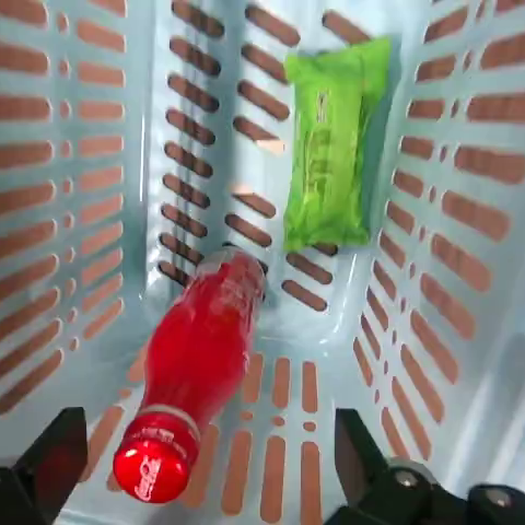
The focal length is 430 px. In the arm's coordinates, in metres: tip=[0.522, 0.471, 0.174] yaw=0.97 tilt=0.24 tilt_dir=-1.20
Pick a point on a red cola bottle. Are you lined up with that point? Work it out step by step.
Red cola bottle: at (199, 360)
Going straight down, the gripper lands at: (213, 412)
Error right in the image ≈ -0.010 m
Error up in the image ≈ 0.009 m
Image right, in the arm's axes = (cos(yaw), sin(yaw)) = (cos(0.97), sin(0.97)) = (0.565, 0.825)
Image up, in the arm's axes = (-sin(yaw), cos(yaw)) = (-0.825, 0.565)
Move = error right · image right + error up · image up = -0.010 · (0.565, 0.825) + 0.009 · (-0.825, 0.565) = (-0.013, -0.003) m
Goal = tip + move = (0.522, 0.471) + (-0.013, -0.003) = (0.509, 0.468) m
Length of the move = √((-0.013)² + (-0.003)²) = 0.013 m
Lined up (within 0.02 m)? 0.013 < 0.02, so yes
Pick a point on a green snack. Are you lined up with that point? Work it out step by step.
Green snack: at (333, 141)
Going straight down, the gripper lands at: (213, 412)
Error right in the image ≈ 0.047 m
Error up in the image ≈ 0.092 m
Image right, in the arm's axes = (cos(yaw), sin(yaw)) = (cos(0.97), sin(0.97)) = (0.565, 0.825)
Image up, in the arm's axes = (-sin(yaw), cos(yaw)) = (-0.825, 0.565)
Move = error right · image right + error up · image up = 0.047 · (0.565, 0.825) + 0.092 · (-0.825, 0.565) = (-0.049, 0.091) m
Goal = tip + move = (0.522, 0.471) + (-0.049, 0.091) = (0.473, 0.562) m
Length of the move = √((-0.049)² + 0.091²) = 0.103 m
Lined up (within 0.02 m)? 0.103 ≥ 0.02, so no
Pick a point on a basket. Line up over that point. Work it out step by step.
Basket: at (16, 164)
Going straight down, the gripper lands at: (213, 412)
Error right in the image ≈ -0.093 m
Error up in the image ≈ 0.086 m
Image right, in the arm's axes = (cos(yaw), sin(yaw)) = (cos(0.97), sin(0.97)) = (0.565, 0.825)
Image up, in the arm's axes = (-sin(yaw), cos(yaw)) = (-0.825, 0.565)
Move = error right · image right + error up · image up = -0.093 · (0.565, 0.825) + 0.086 · (-0.825, 0.565) = (-0.123, -0.028) m
Goal = tip + move = (0.522, 0.471) + (-0.123, -0.028) = (0.399, 0.443) m
Length of the move = √((-0.123)² + (-0.028)²) = 0.126 m
Already lined up (within 0.02 m)? 0.126 ≥ 0.02, so no
